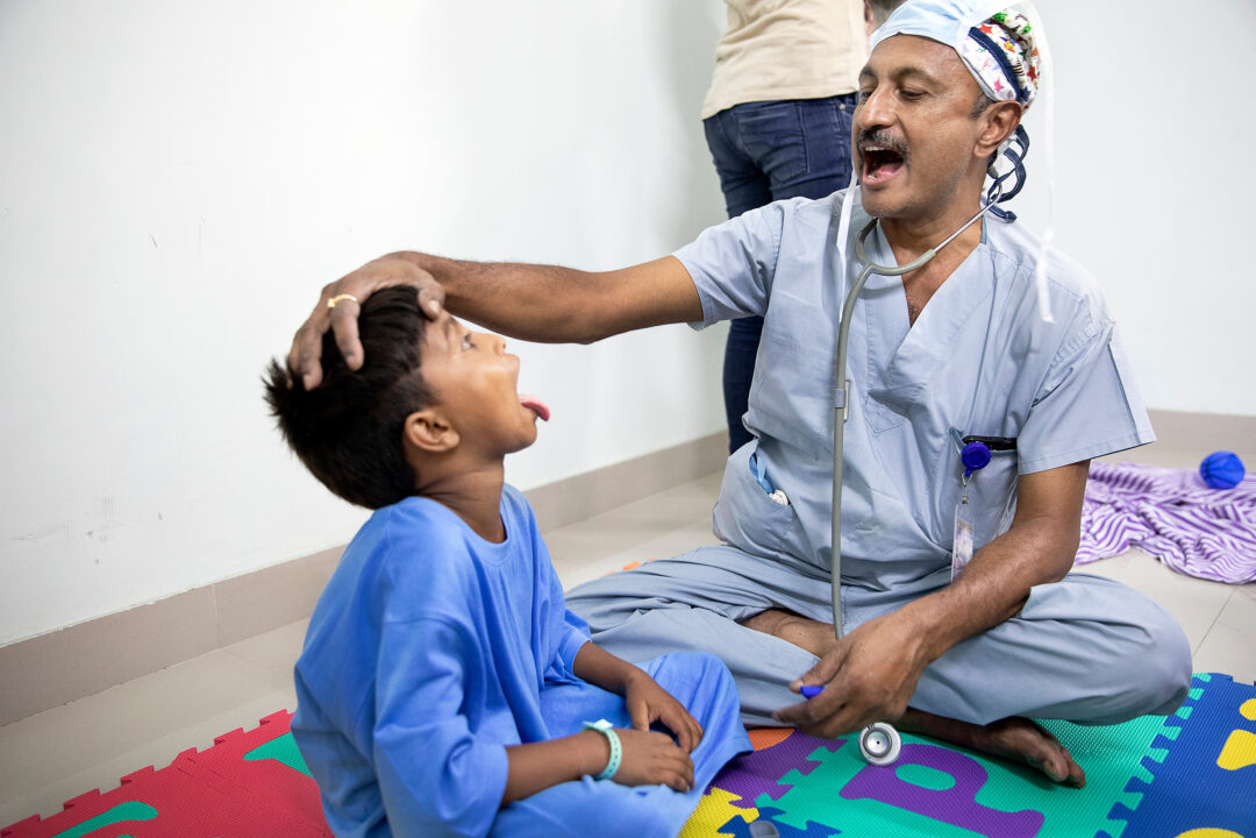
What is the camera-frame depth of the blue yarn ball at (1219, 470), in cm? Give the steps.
Edges: (1199, 470), (1245, 470)
Actual span parallel to the image plane ≈ 12.2 cm
Span in pixels = 1245 - 1199 = 46 px
Focal length ≈ 1000 px
Depth = focal length * actual span / span in pixels = 1000 * 12.2 / 46 = 265.2 cm
